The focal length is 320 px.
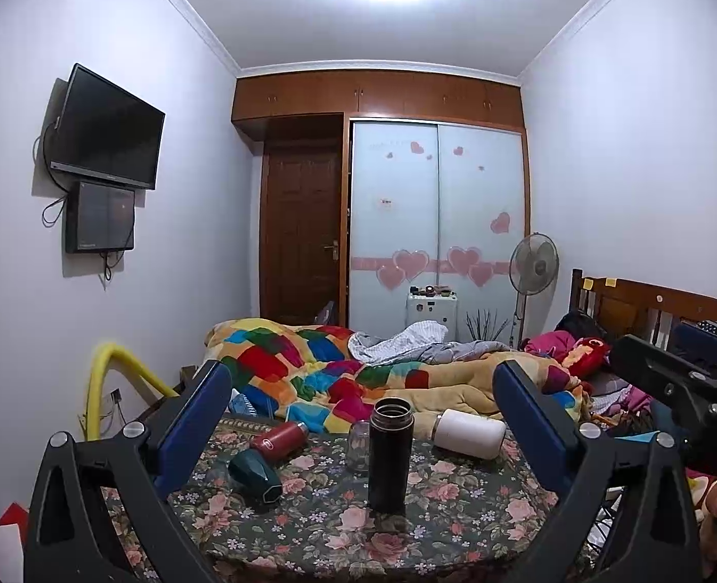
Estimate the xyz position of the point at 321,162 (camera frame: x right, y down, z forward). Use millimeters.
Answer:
(-369, -1261, 2906)

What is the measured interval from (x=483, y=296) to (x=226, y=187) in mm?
2320

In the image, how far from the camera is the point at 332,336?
1.398 m

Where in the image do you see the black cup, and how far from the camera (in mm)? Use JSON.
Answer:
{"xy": [390, 453], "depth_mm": 395}

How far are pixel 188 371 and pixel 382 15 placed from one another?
2683mm

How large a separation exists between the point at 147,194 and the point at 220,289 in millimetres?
1170

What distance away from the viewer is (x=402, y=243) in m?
2.413

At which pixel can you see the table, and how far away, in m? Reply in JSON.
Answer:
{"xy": [444, 522], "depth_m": 0.387}

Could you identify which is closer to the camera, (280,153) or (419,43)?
(419,43)

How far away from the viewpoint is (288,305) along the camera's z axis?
3.127 m

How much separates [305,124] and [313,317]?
1845 mm

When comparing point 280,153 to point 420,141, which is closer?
point 420,141

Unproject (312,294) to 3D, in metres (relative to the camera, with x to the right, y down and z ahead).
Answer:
(-0.457, 0.029, 3.094)

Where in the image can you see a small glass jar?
(359, 446)

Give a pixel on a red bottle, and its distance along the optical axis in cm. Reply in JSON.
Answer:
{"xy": [280, 435], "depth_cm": 55.8}

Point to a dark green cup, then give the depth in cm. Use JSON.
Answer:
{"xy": [256, 475], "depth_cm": 43.3}

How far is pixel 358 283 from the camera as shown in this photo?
8.120 feet

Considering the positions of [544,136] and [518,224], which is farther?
[518,224]

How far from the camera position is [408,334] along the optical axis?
4.533 ft

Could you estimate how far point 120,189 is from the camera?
1.067 m

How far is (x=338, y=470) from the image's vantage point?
20.83 inches

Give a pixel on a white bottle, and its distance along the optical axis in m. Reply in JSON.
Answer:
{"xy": [469, 433], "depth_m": 0.531}

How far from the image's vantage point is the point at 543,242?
183.5 centimetres
